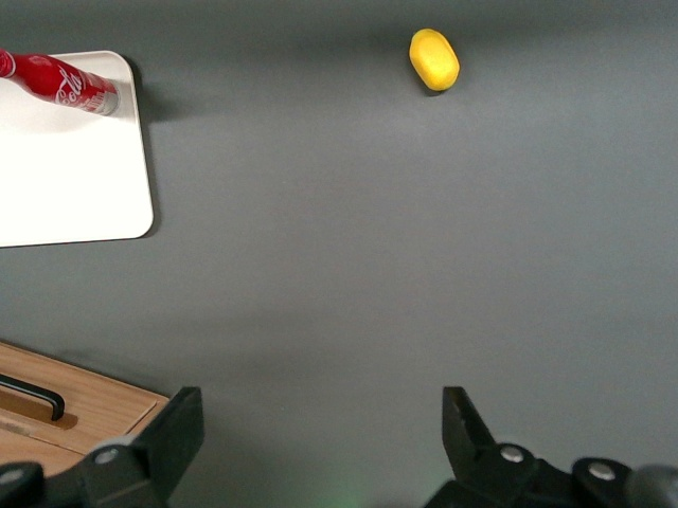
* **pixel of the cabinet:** x=74, y=407
